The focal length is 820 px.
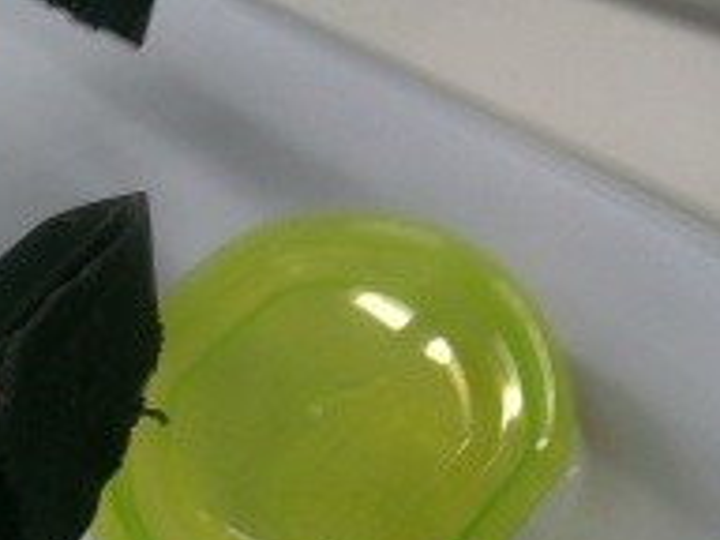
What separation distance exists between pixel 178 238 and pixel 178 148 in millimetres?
51

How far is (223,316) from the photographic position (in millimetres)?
202

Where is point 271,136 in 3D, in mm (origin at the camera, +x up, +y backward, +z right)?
(55, -332, -36)

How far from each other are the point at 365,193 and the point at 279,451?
0.468 feet

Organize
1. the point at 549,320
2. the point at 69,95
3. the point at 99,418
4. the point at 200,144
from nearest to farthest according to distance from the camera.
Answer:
1. the point at 99,418
2. the point at 549,320
3. the point at 200,144
4. the point at 69,95

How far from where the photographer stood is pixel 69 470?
0.077m

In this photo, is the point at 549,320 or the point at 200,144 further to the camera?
the point at 200,144

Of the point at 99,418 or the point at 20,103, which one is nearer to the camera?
the point at 99,418

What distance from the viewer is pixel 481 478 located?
0.532ft

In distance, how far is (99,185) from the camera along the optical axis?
33.3cm

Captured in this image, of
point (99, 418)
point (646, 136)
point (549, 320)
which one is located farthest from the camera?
point (646, 136)

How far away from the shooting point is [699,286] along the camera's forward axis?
0.251m

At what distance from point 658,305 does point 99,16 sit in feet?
0.595

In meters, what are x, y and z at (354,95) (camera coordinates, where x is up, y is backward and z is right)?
(0.074, -0.340, -0.002)

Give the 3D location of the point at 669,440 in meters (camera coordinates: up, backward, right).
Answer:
(-0.046, -0.223, 0.084)

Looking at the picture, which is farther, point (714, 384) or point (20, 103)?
point (20, 103)

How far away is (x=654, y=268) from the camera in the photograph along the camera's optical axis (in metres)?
0.258

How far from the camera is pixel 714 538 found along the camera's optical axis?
8.09 inches

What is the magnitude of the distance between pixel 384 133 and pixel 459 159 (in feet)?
0.114

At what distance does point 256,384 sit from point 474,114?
163 millimetres

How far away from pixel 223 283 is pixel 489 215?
114 millimetres

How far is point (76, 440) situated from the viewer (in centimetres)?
7.8

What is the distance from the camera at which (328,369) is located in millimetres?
189
